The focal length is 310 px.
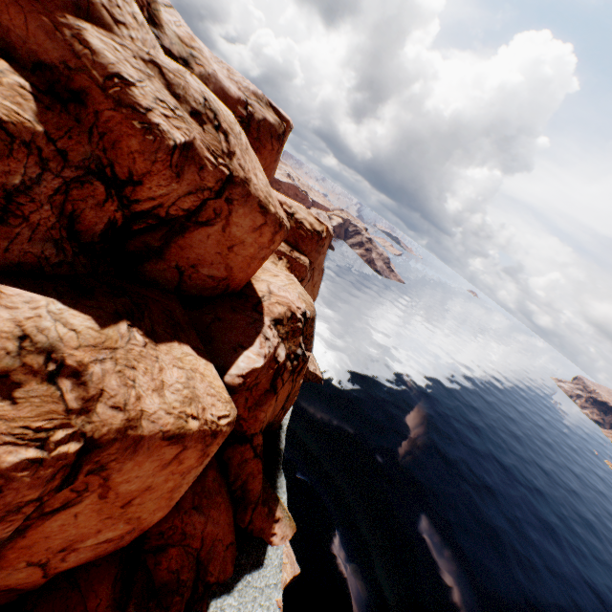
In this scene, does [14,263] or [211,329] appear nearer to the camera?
[14,263]

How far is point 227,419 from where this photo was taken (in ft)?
57.4

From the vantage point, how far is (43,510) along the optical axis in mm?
11750

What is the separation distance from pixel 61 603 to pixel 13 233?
17702 mm

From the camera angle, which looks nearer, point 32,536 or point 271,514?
point 32,536

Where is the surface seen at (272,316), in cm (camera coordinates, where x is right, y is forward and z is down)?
(-289, 2609, 86)

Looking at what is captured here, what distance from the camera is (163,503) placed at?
16188 millimetres

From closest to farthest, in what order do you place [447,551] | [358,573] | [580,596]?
[358,573], [447,551], [580,596]

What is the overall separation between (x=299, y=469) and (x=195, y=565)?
16.0 metres

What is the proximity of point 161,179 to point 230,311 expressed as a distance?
38.0 feet

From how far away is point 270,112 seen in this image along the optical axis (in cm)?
2741

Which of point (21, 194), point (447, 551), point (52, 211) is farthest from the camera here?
point (447, 551)

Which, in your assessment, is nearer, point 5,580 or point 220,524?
point 5,580

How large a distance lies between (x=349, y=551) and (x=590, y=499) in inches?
3248

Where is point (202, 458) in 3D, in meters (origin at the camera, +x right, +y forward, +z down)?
(-5.65, 16.67, 8.31)

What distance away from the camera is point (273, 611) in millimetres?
23000

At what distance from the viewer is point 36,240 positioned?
12711 millimetres

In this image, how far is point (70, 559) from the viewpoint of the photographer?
14.3m

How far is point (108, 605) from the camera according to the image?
1550cm

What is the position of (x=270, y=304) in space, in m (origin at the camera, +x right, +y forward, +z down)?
(-3.15, 26.91, -0.13)

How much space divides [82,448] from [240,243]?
15686mm

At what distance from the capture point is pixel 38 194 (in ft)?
40.5

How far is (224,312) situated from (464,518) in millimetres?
45640
